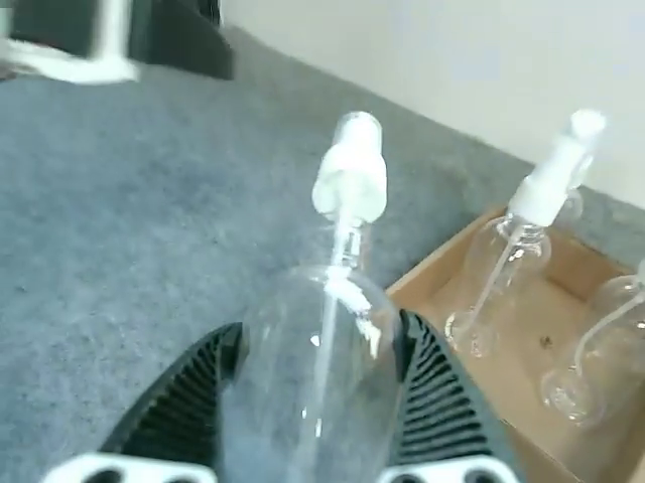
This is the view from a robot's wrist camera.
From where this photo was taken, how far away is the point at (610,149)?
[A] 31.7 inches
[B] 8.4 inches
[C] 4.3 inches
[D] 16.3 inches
[D] 16.3 inches
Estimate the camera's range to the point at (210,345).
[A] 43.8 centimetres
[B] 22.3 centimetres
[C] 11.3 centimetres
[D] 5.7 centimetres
[C] 11.3 centimetres
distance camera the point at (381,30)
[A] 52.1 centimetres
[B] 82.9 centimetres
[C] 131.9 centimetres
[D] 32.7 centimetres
[A] 52.1 centimetres
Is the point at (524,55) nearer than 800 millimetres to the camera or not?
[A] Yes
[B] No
[A] Yes
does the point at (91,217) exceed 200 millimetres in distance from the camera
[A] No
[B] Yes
[B] Yes
